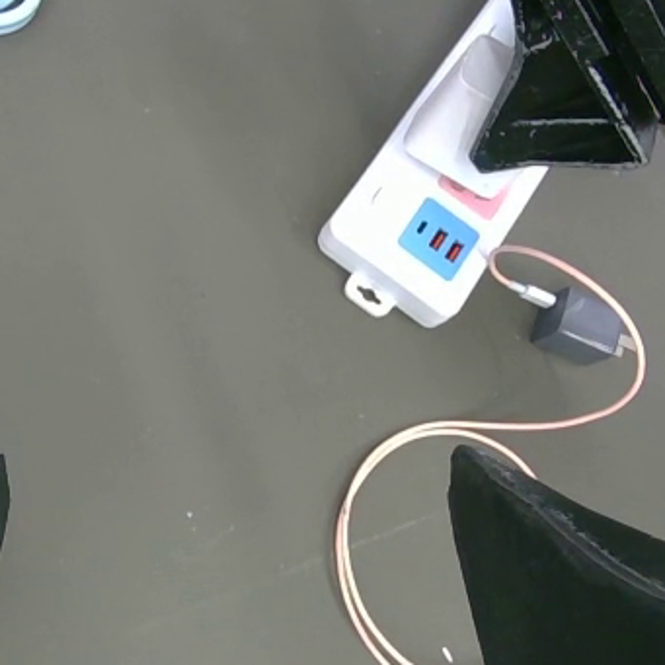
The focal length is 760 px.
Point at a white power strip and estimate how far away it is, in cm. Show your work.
Location: (420, 221)
Opposite edges: (400, 124), (521, 211)
Size in pixels = sqrt((521 - 400)**2 + (211 - 124)**2) = 149 px
Physical size ~ 7.8 cm
Depth = focal length * physical size / size in pixels = 760 * 7.8 / 149 = 39.8 cm
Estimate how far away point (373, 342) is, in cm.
40.0
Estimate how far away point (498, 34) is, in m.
0.416
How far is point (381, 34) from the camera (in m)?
0.440
